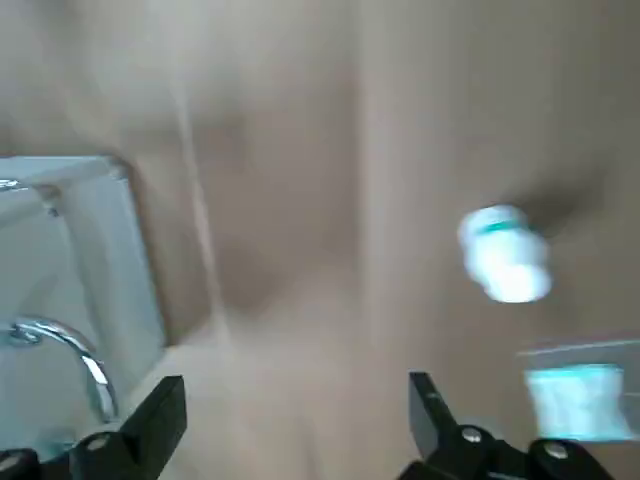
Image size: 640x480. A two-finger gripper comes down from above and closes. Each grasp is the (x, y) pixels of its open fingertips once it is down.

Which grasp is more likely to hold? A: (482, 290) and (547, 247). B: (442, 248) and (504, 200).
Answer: A

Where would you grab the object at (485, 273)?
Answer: [[479, 306], [531, 213]]

